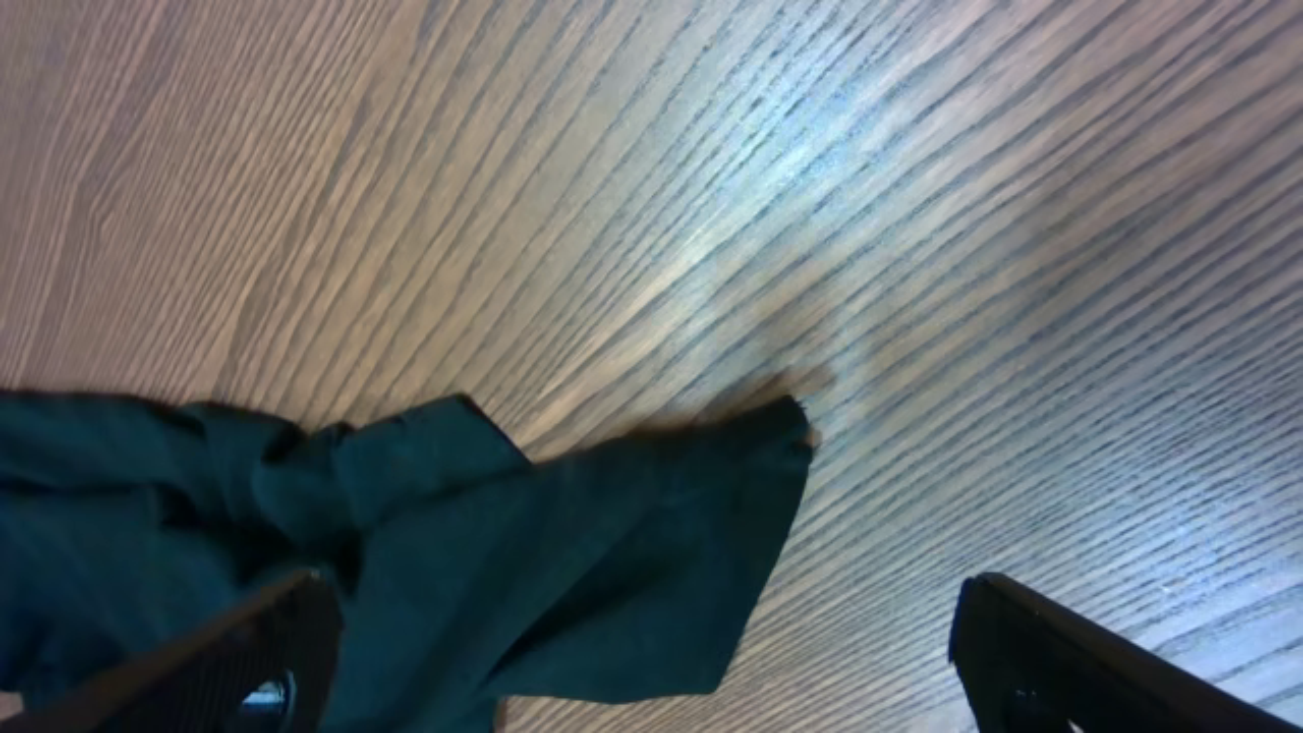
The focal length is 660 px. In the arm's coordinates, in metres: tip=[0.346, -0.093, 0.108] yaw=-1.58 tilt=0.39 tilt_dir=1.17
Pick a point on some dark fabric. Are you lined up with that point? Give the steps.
Dark fabric: pixel (554, 579)
Where the gripper would land: (783, 378)
Error right in the picture ≈ -0.071 m
Error up in the picture ≈ -0.077 m
Picture right, in the arm's axes = (cos(yaw), sin(yaw)) = (cos(-1.58), sin(-1.58)) = (-0.009, -1.000)
Picture up, in the arm's axes = (-sin(yaw), cos(yaw)) = (1.000, -0.009)
Move = error right × picture right + error up × picture up = -0.071 × (-0.009, -1.000) + (-0.077) × (1.000, -0.009) = (-0.076, 0.072) m
Goal = tip + move = (0.346, -0.093) + (-0.076, 0.072) = (0.270, -0.021) m
Distance to move = √((-0.076)² + 0.072²) = 0.105 m
Lined up (within 0.02 m)? 0.105 ≥ 0.02, so no
